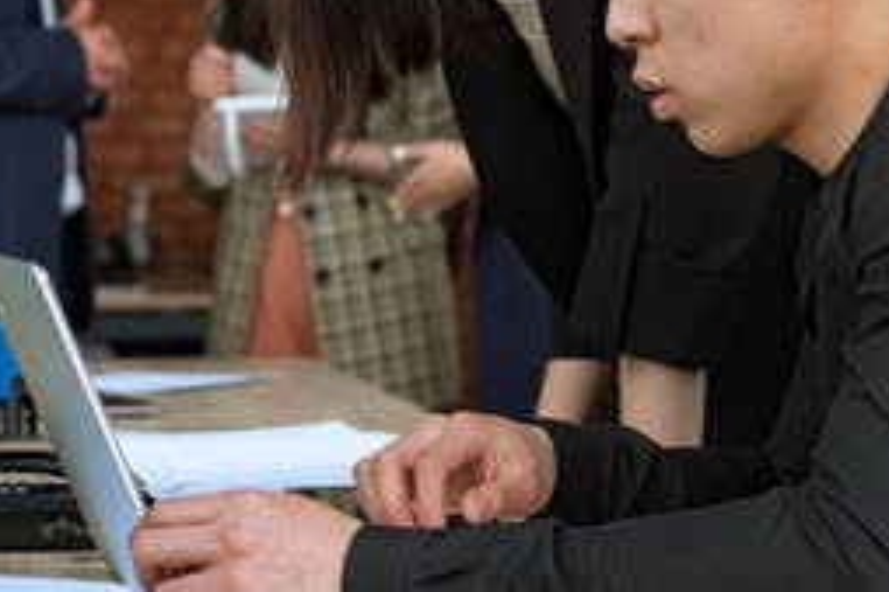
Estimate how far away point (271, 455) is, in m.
2.438
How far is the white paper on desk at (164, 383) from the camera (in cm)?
346.7
